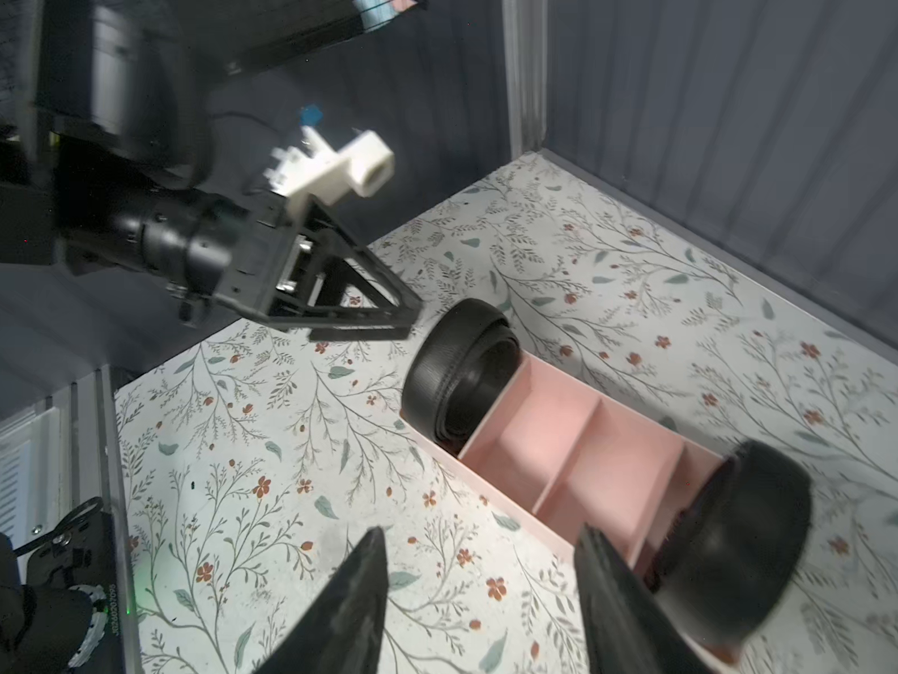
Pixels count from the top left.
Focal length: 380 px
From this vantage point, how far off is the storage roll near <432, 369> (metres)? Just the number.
0.296

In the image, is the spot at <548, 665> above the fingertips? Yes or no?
no

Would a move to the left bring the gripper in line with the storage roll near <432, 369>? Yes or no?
yes

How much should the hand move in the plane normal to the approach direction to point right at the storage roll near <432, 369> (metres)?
0.045 left and 0.068 down

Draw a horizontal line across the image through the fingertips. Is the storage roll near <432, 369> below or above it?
above

